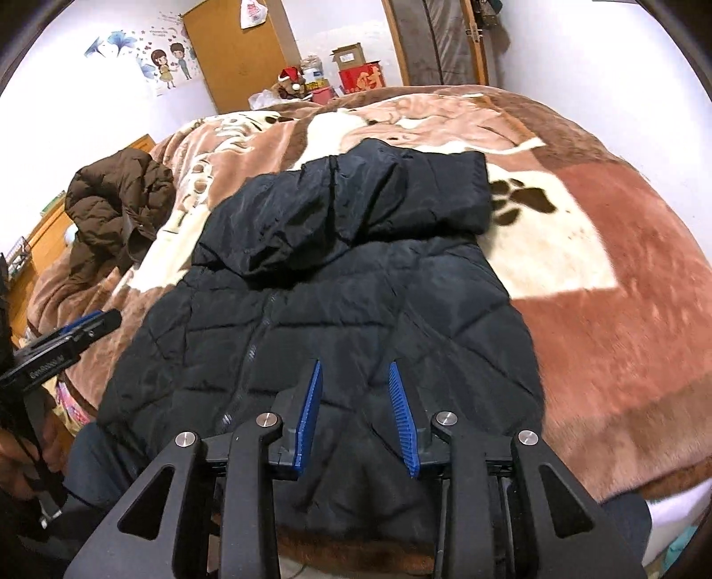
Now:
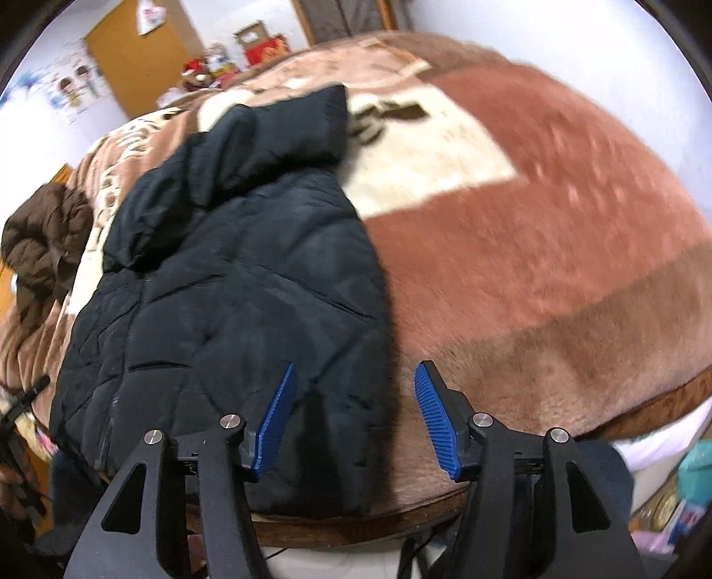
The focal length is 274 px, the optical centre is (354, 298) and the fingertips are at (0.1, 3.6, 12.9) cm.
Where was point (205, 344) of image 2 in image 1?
[370, 391]
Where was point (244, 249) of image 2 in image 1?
[410, 305]
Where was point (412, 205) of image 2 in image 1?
[545, 298]
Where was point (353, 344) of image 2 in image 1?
[523, 421]
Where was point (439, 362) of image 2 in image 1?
[563, 432]
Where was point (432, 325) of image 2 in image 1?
[562, 405]
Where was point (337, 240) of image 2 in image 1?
[508, 324]
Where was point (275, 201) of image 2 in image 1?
[432, 263]
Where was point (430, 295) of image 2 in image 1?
[561, 381]
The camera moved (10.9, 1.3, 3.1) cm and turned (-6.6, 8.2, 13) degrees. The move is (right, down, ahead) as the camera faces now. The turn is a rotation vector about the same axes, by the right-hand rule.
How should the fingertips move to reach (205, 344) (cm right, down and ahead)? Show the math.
Same point in image 1: (370, 391)
Lens distortion: too large to triangulate
Depth ≈ 18.1 cm
Right of the camera ≈ -11.1 cm
Down from the camera ≈ 3.4 cm
From the fingertips = (right, down, depth) - fingertips = (-11.1, 3.4, 18.1) - (0.1, 3.6, 12.9) = (-11.2, -0.2, 5.2) cm
If I closed now, would that point be between the fingertips? no
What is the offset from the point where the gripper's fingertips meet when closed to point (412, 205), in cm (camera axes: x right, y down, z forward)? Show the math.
Same point in image 1: (545, 298)
Lens distortion: too large to triangulate
Depth ≈ 23.7 cm
Right of the camera ≈ 5.3 cm
Down from the camera ≈ -8.6 cm
From the fingertips = (right, down, depth) - fingertips = (5.3, -8.6, 23.7) - (0.1, 3.6, 12.9) = (5.2, -12.2, 10.8) cm
If I closed now, would that point be between the fingertips? no
